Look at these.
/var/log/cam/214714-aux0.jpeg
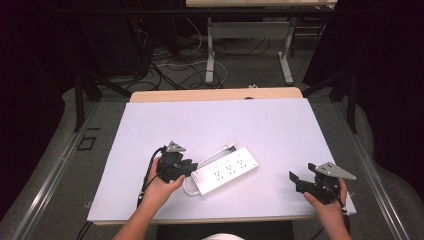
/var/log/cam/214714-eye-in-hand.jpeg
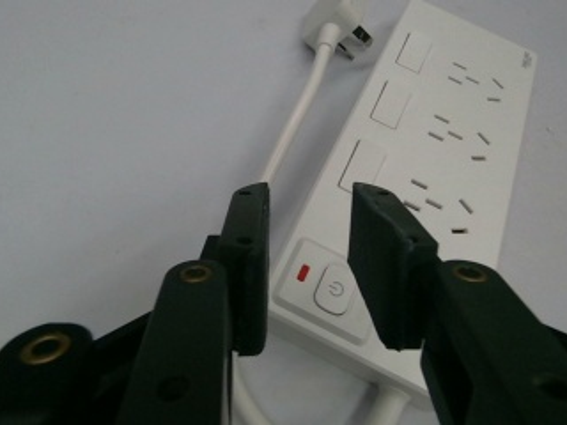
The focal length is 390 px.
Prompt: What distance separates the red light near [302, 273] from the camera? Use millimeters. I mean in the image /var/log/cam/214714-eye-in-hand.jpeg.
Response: 147 millimetres

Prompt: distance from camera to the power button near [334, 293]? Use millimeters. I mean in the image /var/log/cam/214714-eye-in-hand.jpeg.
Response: 145 millimetres

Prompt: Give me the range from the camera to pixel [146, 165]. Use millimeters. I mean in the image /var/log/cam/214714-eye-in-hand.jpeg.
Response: 185 millimetres

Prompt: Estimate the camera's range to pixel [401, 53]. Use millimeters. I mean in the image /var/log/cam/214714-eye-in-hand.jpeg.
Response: 205 millimetres

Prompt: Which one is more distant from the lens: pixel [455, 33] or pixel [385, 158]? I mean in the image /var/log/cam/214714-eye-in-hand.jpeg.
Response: Pixel [455, 33]

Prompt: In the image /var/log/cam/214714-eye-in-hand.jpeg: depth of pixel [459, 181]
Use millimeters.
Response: 177 millimetres

